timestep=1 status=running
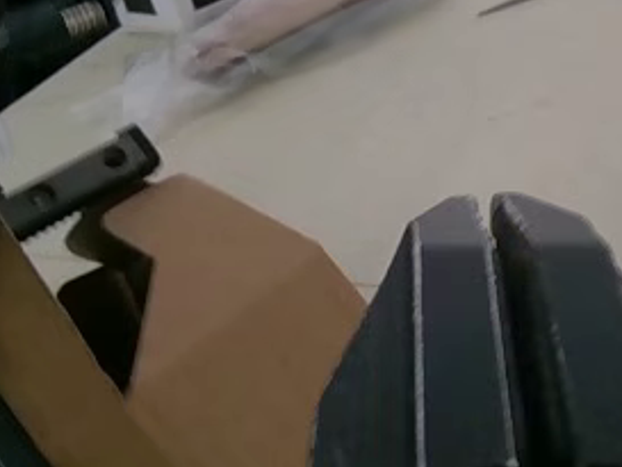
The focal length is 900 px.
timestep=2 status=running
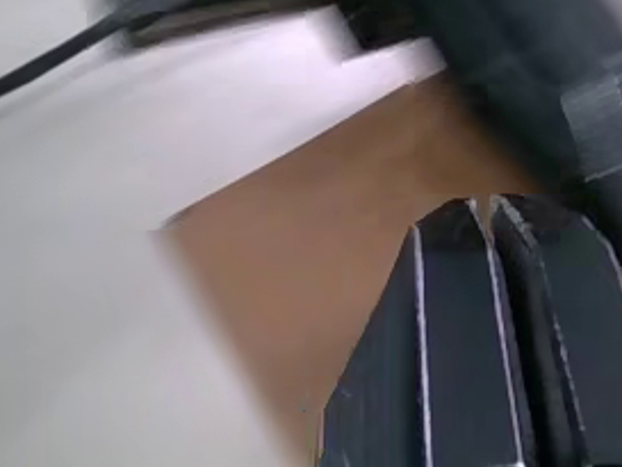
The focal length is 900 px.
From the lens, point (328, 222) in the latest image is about 0.14 m away.
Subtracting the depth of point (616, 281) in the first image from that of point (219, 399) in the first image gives 0.08 m.
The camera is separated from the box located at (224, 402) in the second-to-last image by 0.15 m.
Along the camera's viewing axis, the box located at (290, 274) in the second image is 0.13 m out.
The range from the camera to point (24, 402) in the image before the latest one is 0.17 m.
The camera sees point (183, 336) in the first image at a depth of 0.15 m.
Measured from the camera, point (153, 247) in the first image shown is 0.18 m away.
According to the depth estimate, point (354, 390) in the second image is 0.07 m from the camera.
